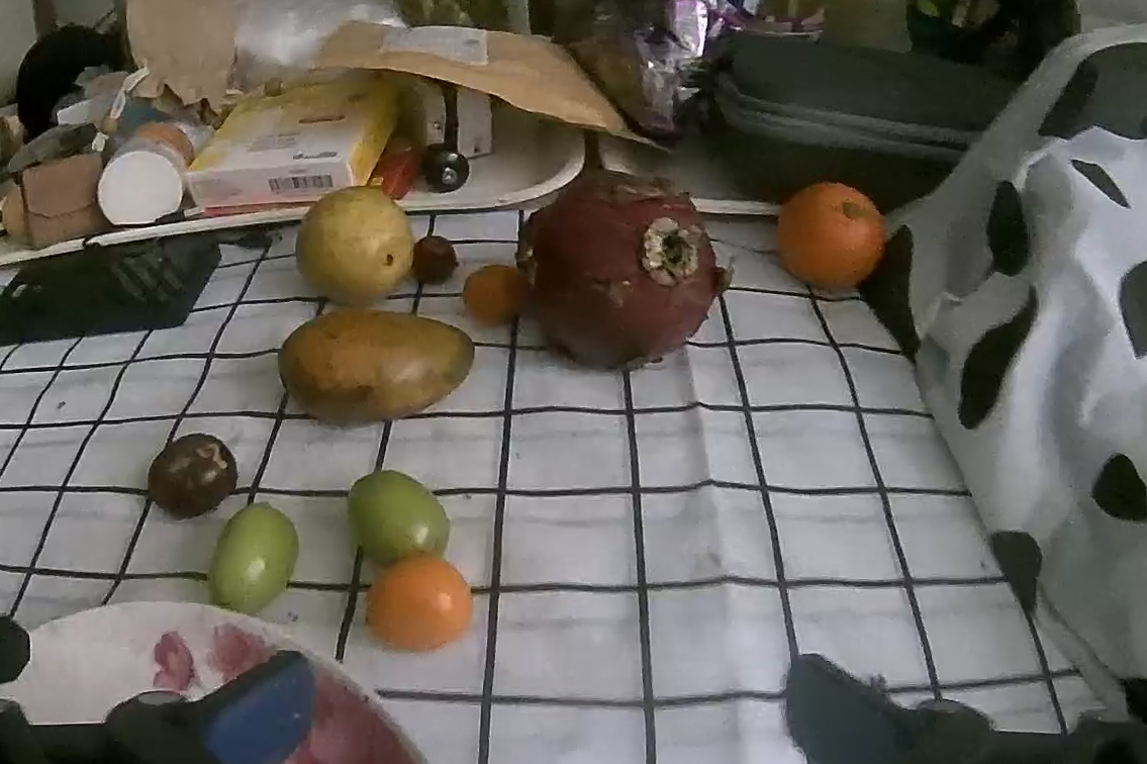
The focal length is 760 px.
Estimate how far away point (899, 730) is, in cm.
8.7
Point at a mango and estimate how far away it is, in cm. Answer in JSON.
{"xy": [373, 366], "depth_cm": 26.2}
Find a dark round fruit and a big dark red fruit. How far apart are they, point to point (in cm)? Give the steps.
Dark round fruit: at (190, 475), depth: about 24.8 cm
Big dark red fruit: at (619, 270), depth: about 25.7 cm
Difference across the image: about 16.8 cm
Depth difference = 25.7 - 24.8 = 0.9 cm
Distance = sqrt(difference across the image^2 + depth difference^2) = sqrt(16.8^2 + 0.9^2) = 16.8 cm
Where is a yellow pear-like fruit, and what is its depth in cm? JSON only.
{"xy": [352, 243], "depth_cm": 29.9}
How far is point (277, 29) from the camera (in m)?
0.41
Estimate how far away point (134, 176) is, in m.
0.35
